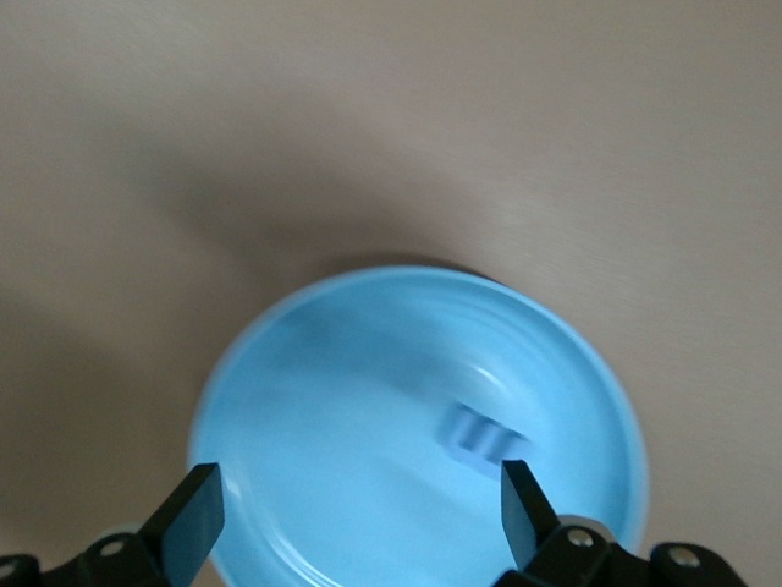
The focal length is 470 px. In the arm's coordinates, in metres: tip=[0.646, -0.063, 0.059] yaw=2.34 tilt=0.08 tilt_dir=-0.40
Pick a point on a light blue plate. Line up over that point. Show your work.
Light blue plate: pixel (362, 415)
Where the gripper would land: (379, 403)
Error right in the image ≈ -0.008 m
Error up in the image ≈ -0.006 m
Image right, in the arm's axes = (cos(yaw), sin(yaw)) = (cos(2.34), sin(2.34)) = (-0.696, 0.718)
Image up, in the arm's axes = (-sin(yaw), cos(yaw)) = (-0.718, -0.696)
Move = error right · image right + error up · image up = -0.008 · (-0.696, 0.718) + (-0.006) · (-0.718, -0.696) = (0.010, -0.002) m
Target = tip + move = (0.646, -0.063) + (0.010, -0.002) = (0.656, -0.065) m
Distance to move = √(0.010² + (-0.002)²) = 0.010 m
Lined up already (within 0.02 m)? 0.010 < 0.02, so yes
